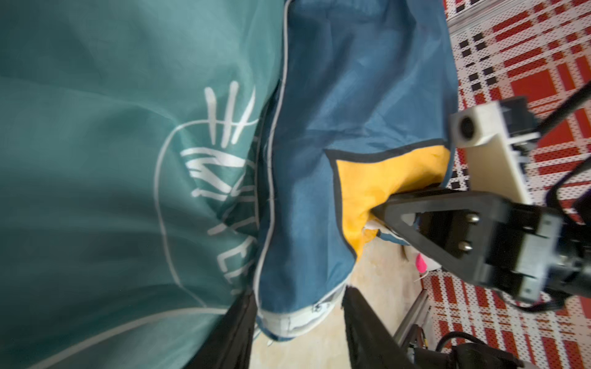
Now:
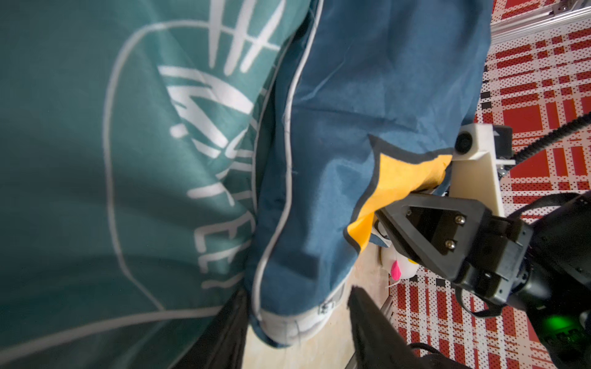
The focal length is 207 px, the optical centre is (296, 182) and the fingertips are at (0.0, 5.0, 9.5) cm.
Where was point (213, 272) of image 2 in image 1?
[236, 284]
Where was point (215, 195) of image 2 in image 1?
[223, 230]
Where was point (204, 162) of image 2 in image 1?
[215, 207]
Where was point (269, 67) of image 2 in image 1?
[251, 135]
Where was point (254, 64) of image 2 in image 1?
[240, 137]
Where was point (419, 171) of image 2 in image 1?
[386, 168]
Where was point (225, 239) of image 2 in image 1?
[239, 259]
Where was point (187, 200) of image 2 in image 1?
[208, 237]
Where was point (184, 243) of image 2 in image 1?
[213, 267]
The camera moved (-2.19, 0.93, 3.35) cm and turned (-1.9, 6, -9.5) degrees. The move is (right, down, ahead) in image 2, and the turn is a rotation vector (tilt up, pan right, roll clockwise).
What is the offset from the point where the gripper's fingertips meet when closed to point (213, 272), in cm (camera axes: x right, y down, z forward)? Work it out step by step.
Match in image 1: (236, 284)
Lens distortion: small, but non-square pixels can throw off triangulation
Depth ~ 9.2 cm
Right of the camera ~ -3.7 cm
Down from the camera ~ 3.8 cm
From the fingertips = (right, down, depth) - fingertips = (-3.7, 3.8, 9.2) - (0.0, 5.0, 9.5) = (-3.7, -1.2, -0.3) cm
If I closed now, would that point be between the fingertips? maybe
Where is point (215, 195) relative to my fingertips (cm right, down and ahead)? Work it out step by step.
Match in image 1: (223, 230)
Lens distortion: small, but non-square pixels can throw off triangulation
Depth ~ 8.2 cm
Right of the camera = (x - centre x) * depth / focal length = (215 - 296) * 8.2 / 207 = -3.2 cm
Down from the camera = (y - centre y) * depth / focal length = (195 - 182) * 8.2 / 207 = 0.5 cm
From the fingertips = (right, down, depth) - fingertips = (-3.2, 0.5, 8.2) - (0.0, 5.0, 9.5) = (-3.2, -4.5, -1.3) cm
If I closed now, would that point be between the fingertips? no
